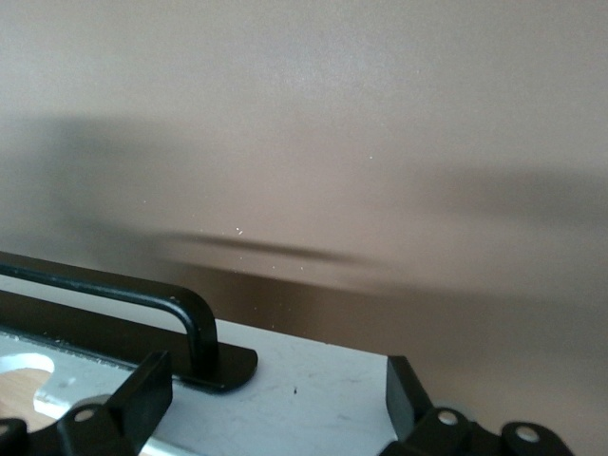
Operator: Tell me whether pixel 71,218 is closer to the camera than pixel 479,243. Write 1 for yes and 0 for no.
Robot: 0
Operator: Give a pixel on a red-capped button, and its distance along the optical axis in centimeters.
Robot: There isn't a red-capped button in this view.
Operator: Given 10 centimeters, is the handle seen at 114,294 nearer the camera than that? Write 1 for yes and 0 for no.
Robot: 0
